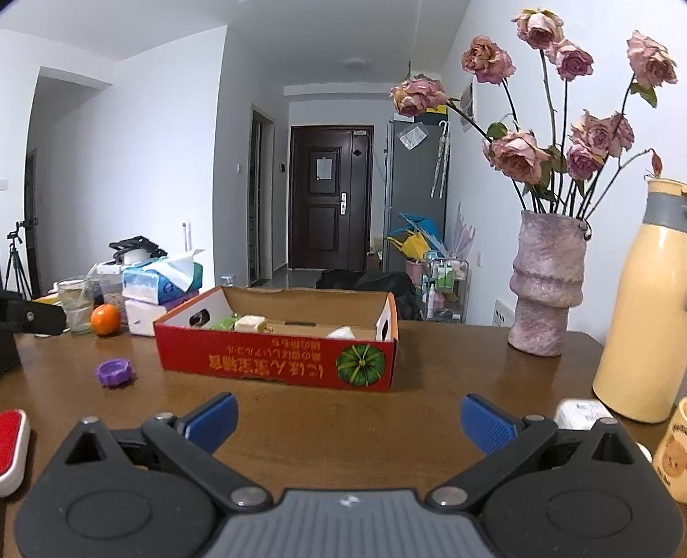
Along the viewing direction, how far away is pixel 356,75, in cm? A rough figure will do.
387 centimeters
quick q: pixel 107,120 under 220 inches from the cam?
yes
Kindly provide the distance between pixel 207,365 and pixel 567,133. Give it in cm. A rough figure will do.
111 centimeters
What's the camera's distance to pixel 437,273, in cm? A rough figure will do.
200 centimeters
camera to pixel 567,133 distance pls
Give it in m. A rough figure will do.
0.82 meters
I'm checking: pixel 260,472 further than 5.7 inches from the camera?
yes
